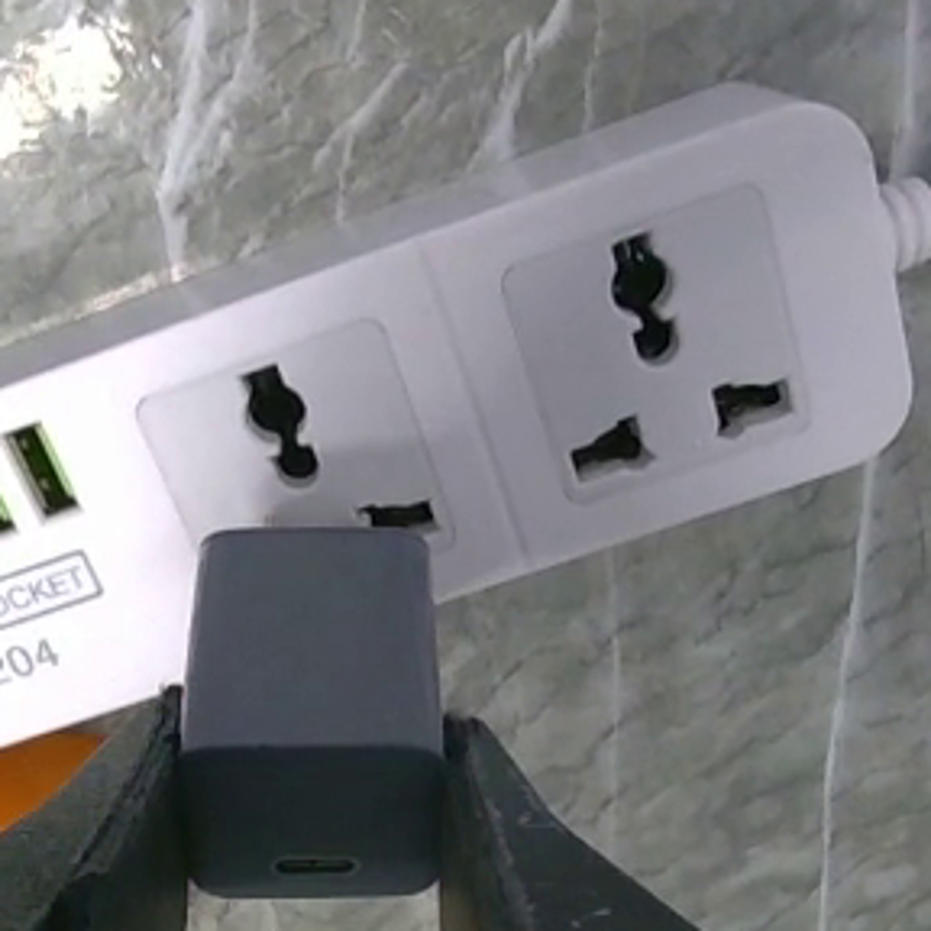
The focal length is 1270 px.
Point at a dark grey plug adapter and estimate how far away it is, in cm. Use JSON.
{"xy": [311, 719], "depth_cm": 12.9}
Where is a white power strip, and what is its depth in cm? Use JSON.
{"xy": [321, 431], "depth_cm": 16.6}
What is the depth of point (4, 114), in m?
0.177
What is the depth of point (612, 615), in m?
0.212
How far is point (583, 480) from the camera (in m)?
0.171
